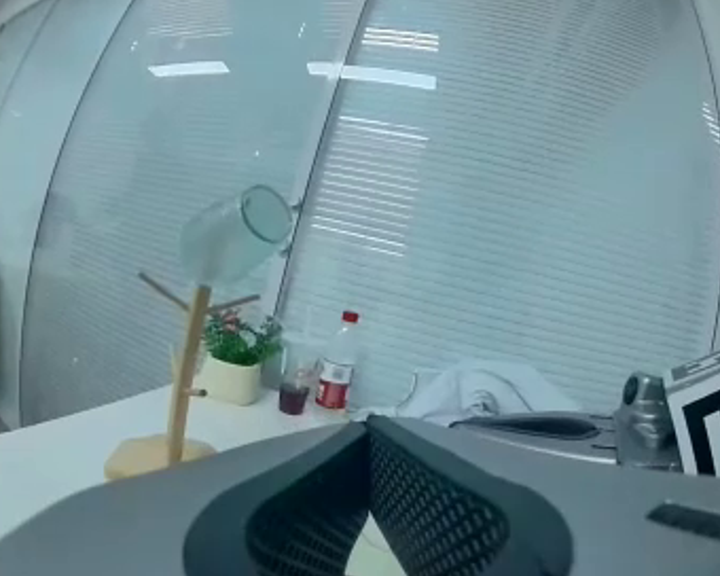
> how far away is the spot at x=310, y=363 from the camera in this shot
628 mm
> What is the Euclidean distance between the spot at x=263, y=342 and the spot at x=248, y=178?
409 mm
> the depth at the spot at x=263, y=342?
641 mm
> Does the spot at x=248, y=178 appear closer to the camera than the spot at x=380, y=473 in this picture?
No
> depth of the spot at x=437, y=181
681 mm
